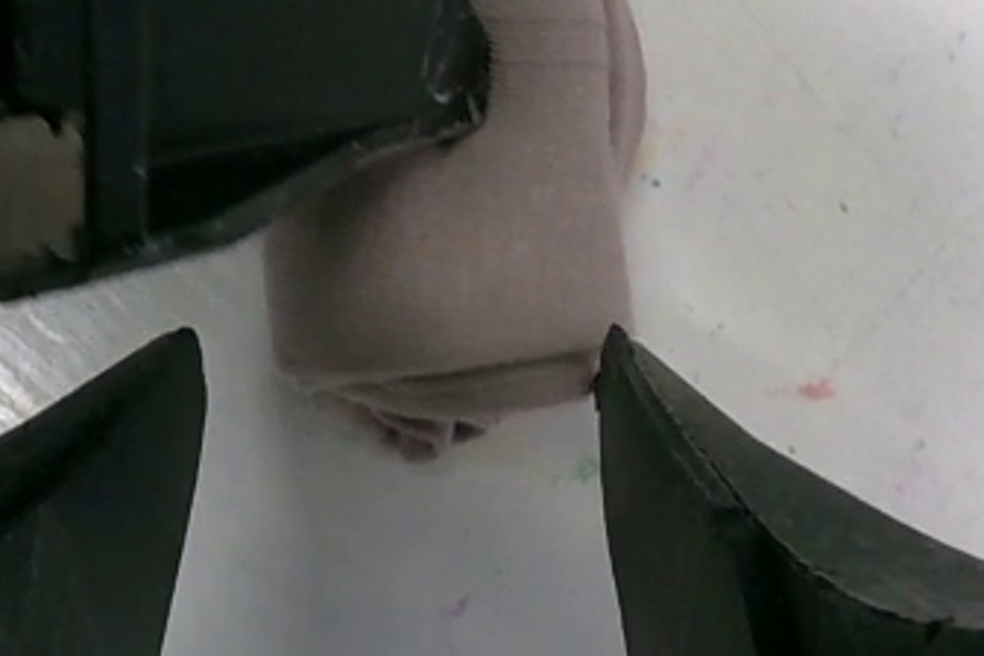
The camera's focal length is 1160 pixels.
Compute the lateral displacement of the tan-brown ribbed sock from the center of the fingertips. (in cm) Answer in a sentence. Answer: That's 0.7 centimetres right.
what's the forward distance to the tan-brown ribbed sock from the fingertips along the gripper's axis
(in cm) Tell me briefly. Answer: Looks like 0.7 centimetres.
